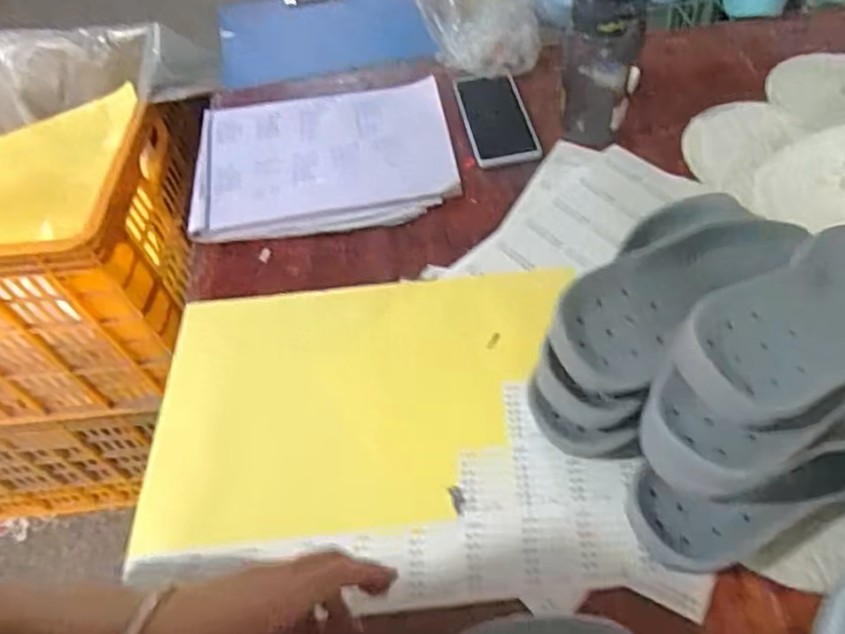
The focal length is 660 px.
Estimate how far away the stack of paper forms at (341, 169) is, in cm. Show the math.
Edges: (191, 191), (454, 148)
Actual span across the view ≈ 32.6 cm
Apparent span = √((454 - 191)² + (191 - 148)²) = 266 px
Distance = focal length · actual span / apparent span = 660 · 32.6 / 266 = 80.9 cm
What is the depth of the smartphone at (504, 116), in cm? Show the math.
Edges: (481, 77), (512, 165)
Actual span across the view ≈ 12.0 cm
Apparent span = √((512 - 481)² + (165 - 77)²) = 93 px
Distance = focal length · actual span / apparent span = 660 · 12.0 / 93 = 85.2 cm
